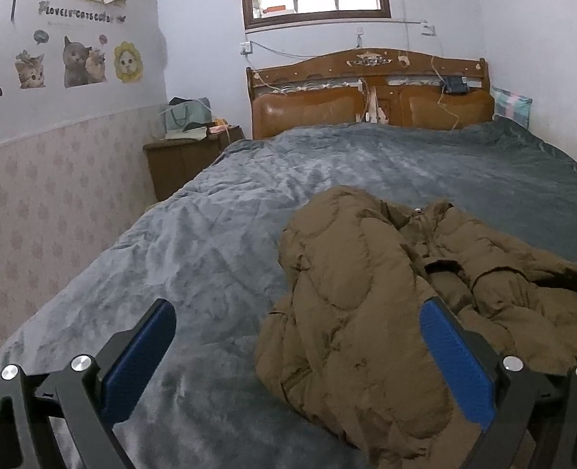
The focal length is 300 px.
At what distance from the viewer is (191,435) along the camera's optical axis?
23.6cm

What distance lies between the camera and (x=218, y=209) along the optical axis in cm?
77.6

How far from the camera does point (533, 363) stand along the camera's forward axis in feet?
0.615

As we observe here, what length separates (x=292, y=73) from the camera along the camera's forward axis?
1.877 metres

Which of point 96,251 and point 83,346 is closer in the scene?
point 83,346

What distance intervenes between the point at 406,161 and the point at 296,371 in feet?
3.453

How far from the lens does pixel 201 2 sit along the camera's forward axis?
5.645ft

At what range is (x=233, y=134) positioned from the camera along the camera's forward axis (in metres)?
1.999

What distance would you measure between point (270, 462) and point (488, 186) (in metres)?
0.917

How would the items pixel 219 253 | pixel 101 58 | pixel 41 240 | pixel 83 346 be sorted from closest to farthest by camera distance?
pixel 83 346
pixel 219 253
pixel 41 240
pixel 101 58

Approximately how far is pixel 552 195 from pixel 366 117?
136.1cm

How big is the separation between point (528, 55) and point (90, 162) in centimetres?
260.6

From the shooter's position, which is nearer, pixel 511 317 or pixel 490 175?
pixel 511 317

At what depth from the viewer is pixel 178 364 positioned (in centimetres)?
32.0

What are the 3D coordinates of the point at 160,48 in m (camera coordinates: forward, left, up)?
(1.895, 1.039, 1.467)

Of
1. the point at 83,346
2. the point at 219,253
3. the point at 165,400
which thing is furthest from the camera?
the point at 219,253

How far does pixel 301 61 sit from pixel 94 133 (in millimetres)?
1443

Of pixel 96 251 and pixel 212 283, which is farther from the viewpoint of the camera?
pixel 96 251

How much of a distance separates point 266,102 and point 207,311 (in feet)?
6.003

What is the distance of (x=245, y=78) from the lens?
1.957 metres

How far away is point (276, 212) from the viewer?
72.2 cm

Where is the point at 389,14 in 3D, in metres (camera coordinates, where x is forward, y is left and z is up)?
(1.595, -0.699, 1.536)

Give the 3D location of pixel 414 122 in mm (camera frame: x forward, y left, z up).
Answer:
(1733, -819, 725)
